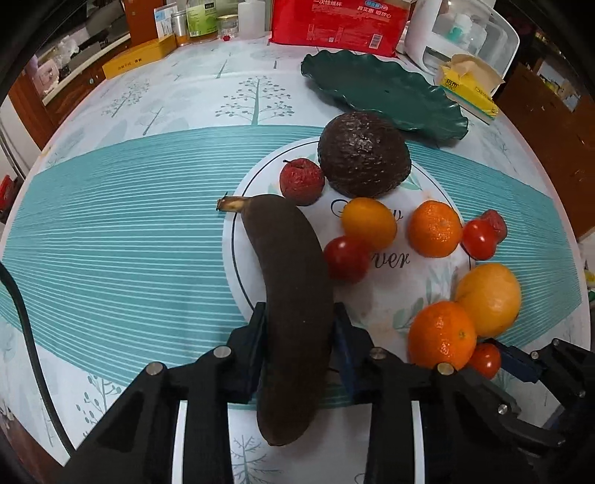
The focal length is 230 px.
- How much greater is the camera distance to pixel x=269, y=63 than to pixel x=138, y=349? No need to be exact.
- 157 millimetres.
- how far away is the white plate at pixel x=390, y=298 from the camera in this shot
No need to be exact.
- 138 millimetres.
- What is the distance between the camera and pixel x=334, y=143? No need to be exact.
- 127 millimetres.
- Estimate how far from the lens pixel x=268, y=115 is. No need to be exact.
- 202 millimetres.
- What's the depth to pixel x=229, y=119? No need to be exact.
- 197 millimetres.
- Is pixel x=437, y=322 more remote from the camera than pixel x=335, y=124?
- No.
- how far is it the white plate at pixel x=390, y=298 to pixel x=335, y=124
No need to be exact.
- 117 millimetres.
- Estimate how far pixel x=229, y=119 lies from pixel x=138, y=349 in the physical scene. No need to be exact.
- 217 millimetres.
